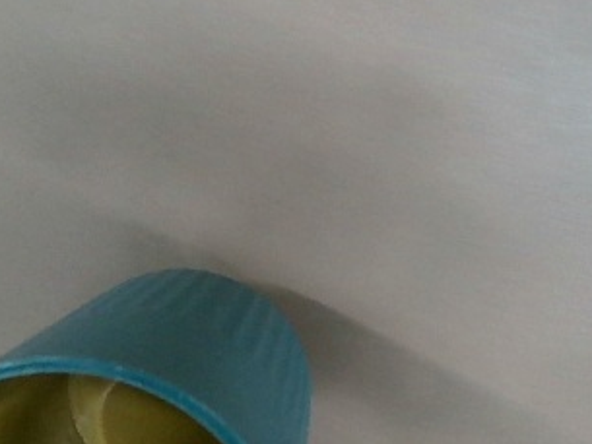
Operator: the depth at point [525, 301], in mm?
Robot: Close to 229 millimeters.
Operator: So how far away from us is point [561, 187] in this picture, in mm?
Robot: The camera is 222 millimeters from point [561, 187].
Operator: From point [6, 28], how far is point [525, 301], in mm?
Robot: Roughly 183 millimeters.
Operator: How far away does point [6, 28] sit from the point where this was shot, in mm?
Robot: Depth: 240 millimeters.
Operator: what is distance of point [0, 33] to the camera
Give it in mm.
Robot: 240 millimeters or so.
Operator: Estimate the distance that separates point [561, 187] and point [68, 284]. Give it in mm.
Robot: Straight line: 160 millimeters.
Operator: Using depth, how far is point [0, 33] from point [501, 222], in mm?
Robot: About 166 millimeters.
